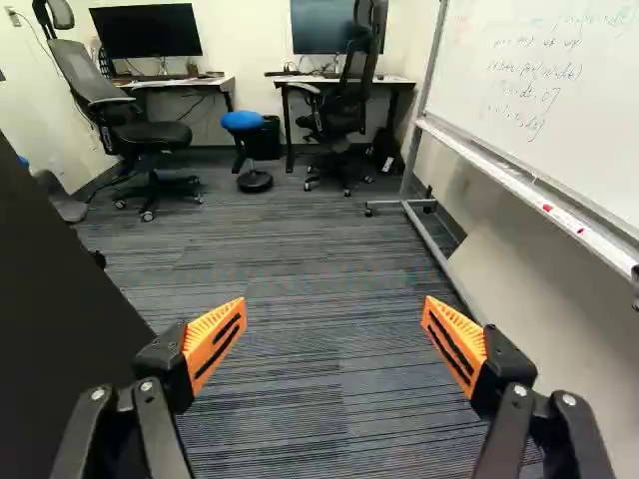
Which one is closer to the lens, the blue-topped stool at column 242, row 120 or the point at column 340, row 349, in this image?
=> point at column 340, row 349
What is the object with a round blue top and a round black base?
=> It is a stool.
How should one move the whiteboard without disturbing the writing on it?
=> Hold it by its frame and roll it slowly, keeping hands away from the written surface.
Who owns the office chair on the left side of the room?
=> The photo cannot show that.
